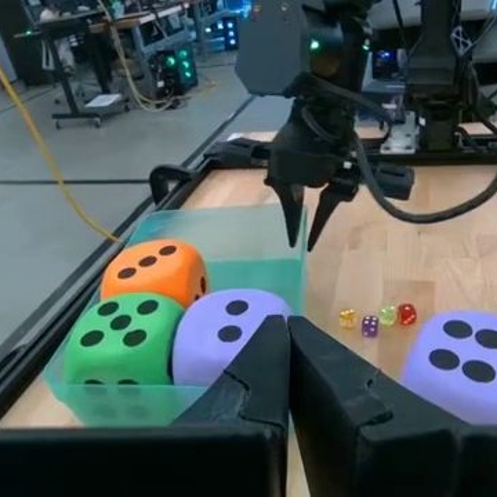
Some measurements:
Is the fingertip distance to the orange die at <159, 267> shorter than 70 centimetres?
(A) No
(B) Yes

(B) Yes

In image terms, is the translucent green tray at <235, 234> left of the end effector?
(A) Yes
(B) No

(A) Yes

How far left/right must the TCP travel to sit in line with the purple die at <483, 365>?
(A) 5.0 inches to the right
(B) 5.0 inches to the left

(A) 5.0 inches to the right

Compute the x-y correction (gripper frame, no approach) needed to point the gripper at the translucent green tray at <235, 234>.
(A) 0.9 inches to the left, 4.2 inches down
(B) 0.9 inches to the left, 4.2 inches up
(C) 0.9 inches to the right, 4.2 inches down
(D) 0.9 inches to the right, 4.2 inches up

(A) 0.9 inches to the left, 4.2 inches down

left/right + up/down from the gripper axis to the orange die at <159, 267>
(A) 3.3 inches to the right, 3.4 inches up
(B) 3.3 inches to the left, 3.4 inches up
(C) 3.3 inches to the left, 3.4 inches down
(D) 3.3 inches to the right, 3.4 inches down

(C) 3.3 inches to the left, 3.4 inches down

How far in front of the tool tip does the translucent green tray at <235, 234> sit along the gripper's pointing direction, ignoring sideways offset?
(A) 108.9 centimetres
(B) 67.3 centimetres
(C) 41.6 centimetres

(C) 41.6 centimetres

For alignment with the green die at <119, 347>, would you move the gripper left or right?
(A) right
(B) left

(B) left

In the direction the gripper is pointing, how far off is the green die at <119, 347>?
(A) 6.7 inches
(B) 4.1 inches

(A) 6.7 inches

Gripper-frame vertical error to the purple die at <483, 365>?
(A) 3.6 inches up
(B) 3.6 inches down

(B) 3.6 inches down

